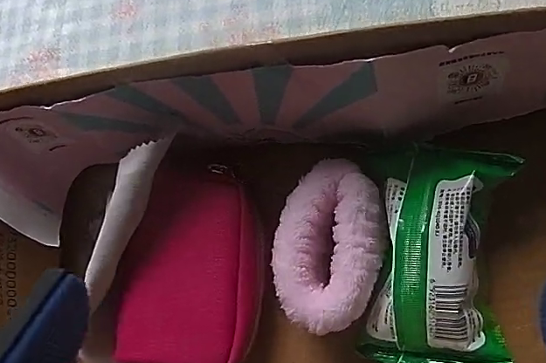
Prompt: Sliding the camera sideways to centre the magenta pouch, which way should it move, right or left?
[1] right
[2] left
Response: [2]

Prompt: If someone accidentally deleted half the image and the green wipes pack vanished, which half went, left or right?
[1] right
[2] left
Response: [1]

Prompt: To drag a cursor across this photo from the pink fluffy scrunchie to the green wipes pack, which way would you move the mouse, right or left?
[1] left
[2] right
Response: [2]

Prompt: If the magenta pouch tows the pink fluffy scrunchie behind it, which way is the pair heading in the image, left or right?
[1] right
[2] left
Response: [2]

